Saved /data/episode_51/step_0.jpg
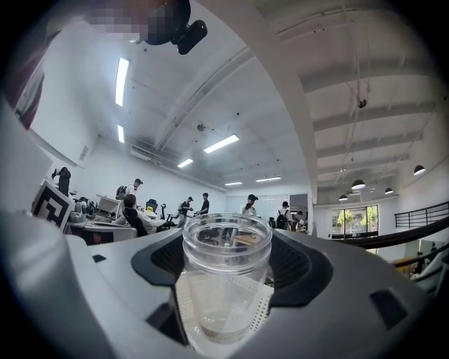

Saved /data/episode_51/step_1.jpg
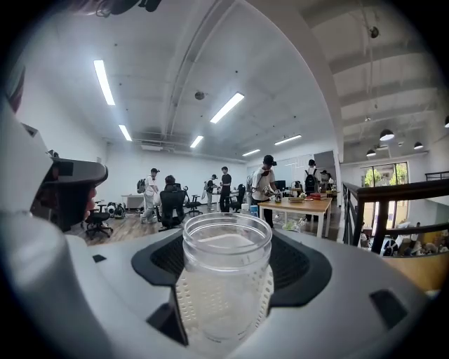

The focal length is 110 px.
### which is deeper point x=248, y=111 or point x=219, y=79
point x=248, y=111

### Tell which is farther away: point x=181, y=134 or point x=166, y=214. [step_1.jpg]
point x=181, y=134

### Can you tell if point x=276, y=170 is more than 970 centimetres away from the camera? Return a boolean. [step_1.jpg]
false

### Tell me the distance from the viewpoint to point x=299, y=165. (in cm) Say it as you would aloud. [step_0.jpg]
four hundred sixty-four centimetres

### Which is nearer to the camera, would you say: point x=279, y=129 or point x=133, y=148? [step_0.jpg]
point x=279, y=129

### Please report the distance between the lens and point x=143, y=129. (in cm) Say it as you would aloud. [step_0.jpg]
three hundred twenty-nine centimetres

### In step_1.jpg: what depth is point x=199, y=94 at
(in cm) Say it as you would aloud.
one hundred seventy-six centimetres

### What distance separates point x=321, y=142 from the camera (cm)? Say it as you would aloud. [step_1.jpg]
three hundred seventy-two centimetres

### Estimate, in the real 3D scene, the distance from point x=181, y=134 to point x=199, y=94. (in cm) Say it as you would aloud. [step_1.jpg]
three hundred sixty-eight centimetres

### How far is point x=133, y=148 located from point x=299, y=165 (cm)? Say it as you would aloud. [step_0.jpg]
seven hundred eighty-six centimetres

